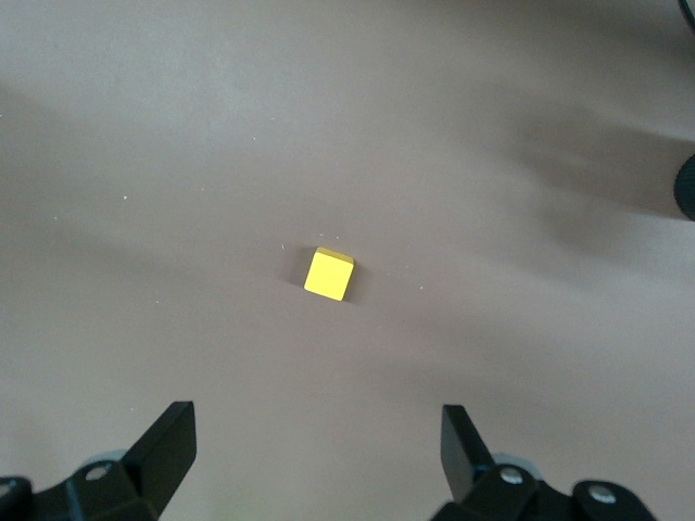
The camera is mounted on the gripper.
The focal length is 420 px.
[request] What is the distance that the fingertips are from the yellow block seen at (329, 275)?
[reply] 0.357 meters
